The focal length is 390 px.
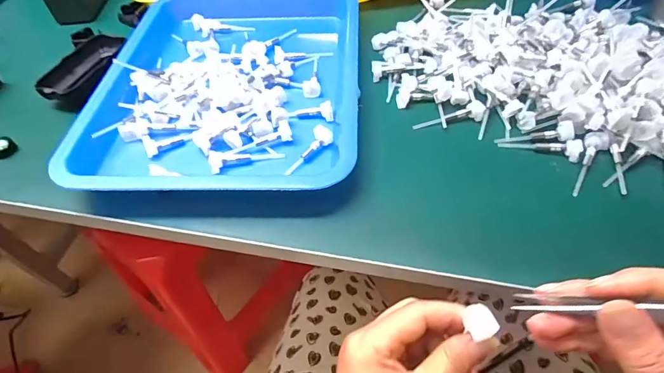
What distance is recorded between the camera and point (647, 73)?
357 millimetres

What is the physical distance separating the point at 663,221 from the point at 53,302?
1.346 meters

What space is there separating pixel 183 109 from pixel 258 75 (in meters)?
0.085

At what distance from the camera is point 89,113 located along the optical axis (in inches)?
14.96

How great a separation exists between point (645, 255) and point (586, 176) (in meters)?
0.076

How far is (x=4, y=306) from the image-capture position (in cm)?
119.5

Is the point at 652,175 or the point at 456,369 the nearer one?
the point at 456,369

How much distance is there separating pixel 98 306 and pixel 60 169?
3.385 feet

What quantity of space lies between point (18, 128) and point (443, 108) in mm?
482

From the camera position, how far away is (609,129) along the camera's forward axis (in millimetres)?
338

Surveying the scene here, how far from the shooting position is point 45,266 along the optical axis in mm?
1049

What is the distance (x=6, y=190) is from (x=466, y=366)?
52.1cm

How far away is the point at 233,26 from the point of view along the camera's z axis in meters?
0.507

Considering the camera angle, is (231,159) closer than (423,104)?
Yes

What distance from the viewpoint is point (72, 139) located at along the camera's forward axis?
14.07 inches

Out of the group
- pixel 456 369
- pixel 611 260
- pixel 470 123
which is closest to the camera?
pixel 456 369

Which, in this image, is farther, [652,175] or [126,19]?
[126,19]

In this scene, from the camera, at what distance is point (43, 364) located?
3.610ft

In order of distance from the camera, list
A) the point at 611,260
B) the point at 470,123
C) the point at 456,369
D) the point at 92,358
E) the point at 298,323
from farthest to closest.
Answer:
the point at 92,358
the point at 298,323
the point at 470,123
the point at 611,260
the point at 456,369

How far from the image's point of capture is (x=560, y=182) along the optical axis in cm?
33.6

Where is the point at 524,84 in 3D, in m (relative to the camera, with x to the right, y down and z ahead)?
(0.191, -0.102, 0.392)

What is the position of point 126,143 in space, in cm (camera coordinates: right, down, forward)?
(-20.2, -4.2, 38.6)

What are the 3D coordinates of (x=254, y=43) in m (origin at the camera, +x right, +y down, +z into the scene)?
(-0.091, -0.167, 0.460)
